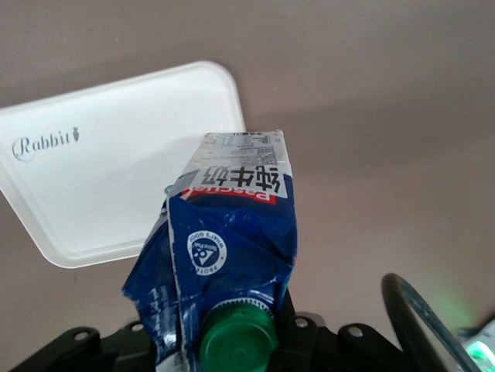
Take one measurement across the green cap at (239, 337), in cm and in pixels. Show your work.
Actual size ≈ 2.5 cm
Edges: (203, 337), (276, 337)
Size in pixels = 276 - 203 = 73 px
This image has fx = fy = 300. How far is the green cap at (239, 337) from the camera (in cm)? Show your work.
Depth = focal length * actual size / size in pixels = 300 * 2.5 / 73 = 10.3 cm
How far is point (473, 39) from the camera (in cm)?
32.2
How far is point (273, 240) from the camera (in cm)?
10.8
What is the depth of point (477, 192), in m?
0.40
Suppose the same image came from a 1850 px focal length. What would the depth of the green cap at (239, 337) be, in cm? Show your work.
Depth = focal length * actual size / size in pixels = 1850 * 2.5 / 73 = 63.4 cm
